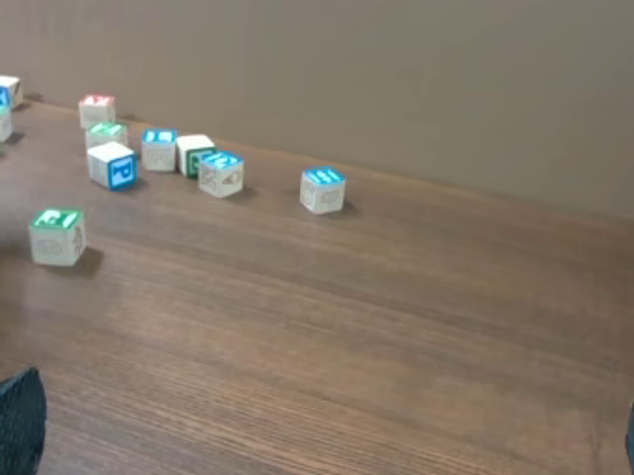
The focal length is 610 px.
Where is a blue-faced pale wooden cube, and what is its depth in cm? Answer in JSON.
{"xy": [109, 159], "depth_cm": 54.0}
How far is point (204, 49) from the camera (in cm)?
64.8
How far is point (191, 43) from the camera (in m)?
0.650
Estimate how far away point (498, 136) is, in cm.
60.6
